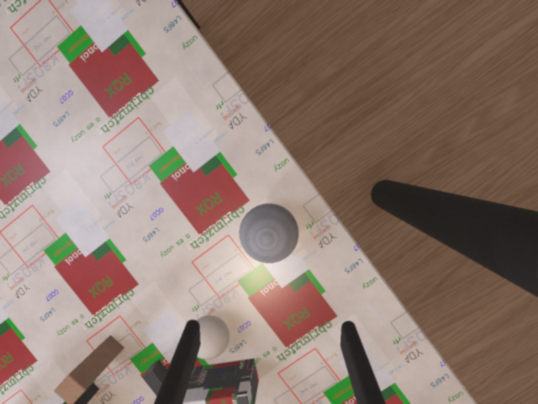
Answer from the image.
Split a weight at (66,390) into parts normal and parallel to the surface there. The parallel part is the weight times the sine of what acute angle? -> 0°.
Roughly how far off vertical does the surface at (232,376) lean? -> 0°.
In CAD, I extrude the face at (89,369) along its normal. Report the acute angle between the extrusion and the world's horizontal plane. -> 0°.
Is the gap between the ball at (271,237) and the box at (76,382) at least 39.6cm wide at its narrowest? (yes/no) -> No.
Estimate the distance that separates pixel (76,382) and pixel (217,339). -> 13.0cm.
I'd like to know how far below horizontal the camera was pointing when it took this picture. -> 82°.
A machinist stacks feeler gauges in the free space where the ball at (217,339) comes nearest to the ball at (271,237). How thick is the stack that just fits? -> 7.7cm.
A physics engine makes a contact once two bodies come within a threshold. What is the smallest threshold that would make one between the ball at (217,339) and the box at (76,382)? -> 8.2cm.
